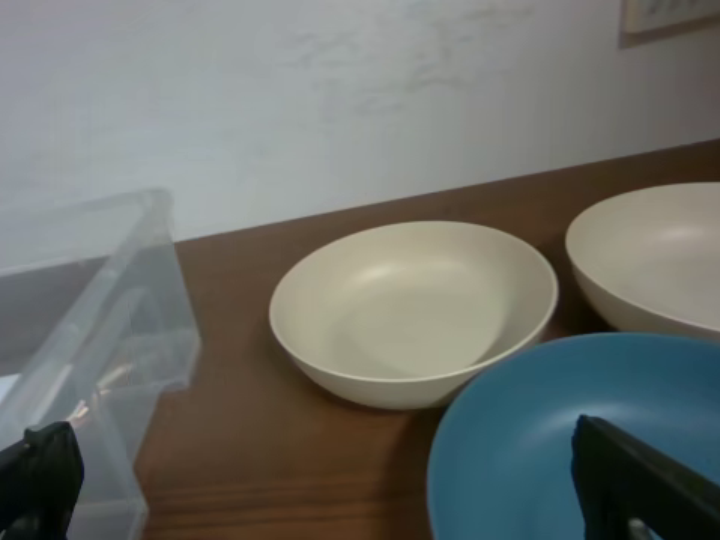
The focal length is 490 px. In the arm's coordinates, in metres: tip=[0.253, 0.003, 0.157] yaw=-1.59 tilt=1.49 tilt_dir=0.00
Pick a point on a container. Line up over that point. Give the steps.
Container: pixel (15, 322)
Where the gripper would land: below the image
Gap right in the image ≈ -0.305 m
Gap up in the image ≈ 0.288 m
Image right, in the arm's axes = (cos(yaw), sin(yaw)) = (cos(-1.59), sin(-1.59)) = (-0.019, -1.000)
Image up, in the arm's axes = (-sin(yaw), cos(yaw)) = (1.000, -0.019)
Move = gap right × image right + gap up × image up = -0.305 × (-0.019, -1.000) + 0.288 × (1.000, -0.019) = (0.294, 0.300) m
Target = tip + move = (0.253, 0.003) + (0.294, 0.300) = (0.547, 0.303) m
Distance to move = √(0.294² + 0.300²) = 0.420 m
Already lined up (within 0.02 m)? 0.420 ≥ 0.02, so no
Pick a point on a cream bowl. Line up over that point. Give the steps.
Cream bowl: pixel (414, 301)
Where the gripper would land: below the image
Gap right in the image ≈ 0.049 m
Gap up in the image ≈ 0.283 m
Image right, in the arm's axes = (cos(yaw), sin(yaw)) = (cos(-1.59), sin(-1.59)) = (-0.019, -1.000)
Image up, in the arm's axes = (-sin(yaw), cos(yaw)) = (1.000, -0.019)
Move = gap right × image right + gap up × image up = 0.049 × (-0.019, -1.000) + 0.283 × (1.000, -0.019) = (0.282, -0.054) m
Target = tip + move = (0.253, 0.003) + (0.282, -0.054) = (0.535, -0.051) m
Distance to move = √(0.282² + (-0.054)²) = 0.287 m
Already lined up (within 0.02 m)? 0.287 ≥ 0.02, so no
